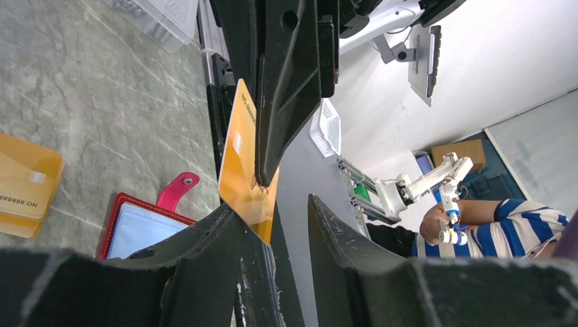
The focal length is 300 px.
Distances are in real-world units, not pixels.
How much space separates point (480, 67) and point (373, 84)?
2.010ft

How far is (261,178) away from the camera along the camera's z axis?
0.150 m

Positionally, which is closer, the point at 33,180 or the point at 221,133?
the point at 33,180

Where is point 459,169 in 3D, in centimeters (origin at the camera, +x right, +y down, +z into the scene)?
(51.8, 1.2, 88.7)

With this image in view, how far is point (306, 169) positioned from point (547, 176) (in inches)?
93.24

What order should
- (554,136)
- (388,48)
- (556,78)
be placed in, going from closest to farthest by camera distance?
(388,48) → (556,78) → (554,136)

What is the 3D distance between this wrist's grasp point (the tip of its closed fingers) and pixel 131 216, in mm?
171

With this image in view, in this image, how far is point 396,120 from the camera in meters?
1.794

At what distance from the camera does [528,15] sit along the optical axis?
1221 mm

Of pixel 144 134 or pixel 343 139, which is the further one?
pixel 343 139

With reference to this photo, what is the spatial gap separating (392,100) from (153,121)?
1446 millimetres

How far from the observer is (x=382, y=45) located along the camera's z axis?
0.801 m

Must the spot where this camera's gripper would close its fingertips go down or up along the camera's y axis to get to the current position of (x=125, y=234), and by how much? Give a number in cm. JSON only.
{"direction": "down", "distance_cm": 4.0}

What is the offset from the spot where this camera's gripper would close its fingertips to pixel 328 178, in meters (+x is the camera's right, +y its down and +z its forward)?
(0.110, 0.016, 0.616)

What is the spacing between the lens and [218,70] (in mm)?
503

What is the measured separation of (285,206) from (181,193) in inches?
9.16

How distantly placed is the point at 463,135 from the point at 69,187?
104.33 inches

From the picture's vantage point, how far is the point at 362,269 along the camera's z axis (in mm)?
60

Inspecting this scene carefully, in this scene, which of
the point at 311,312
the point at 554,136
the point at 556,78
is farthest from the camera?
the point at 554,136

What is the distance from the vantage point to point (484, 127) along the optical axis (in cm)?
233.2

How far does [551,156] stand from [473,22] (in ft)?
5.318

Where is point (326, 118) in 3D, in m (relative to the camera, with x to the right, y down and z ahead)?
(0.125, -0.150, 0.954)

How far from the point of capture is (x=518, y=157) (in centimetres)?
223.0

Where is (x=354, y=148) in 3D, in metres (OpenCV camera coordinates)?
(0.464, -0.115, 2.056)

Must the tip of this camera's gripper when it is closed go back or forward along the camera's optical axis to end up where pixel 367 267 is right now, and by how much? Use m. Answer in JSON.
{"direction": "back", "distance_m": 0.087}

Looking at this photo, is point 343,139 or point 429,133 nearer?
point 343,139

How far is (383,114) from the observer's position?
1679mm
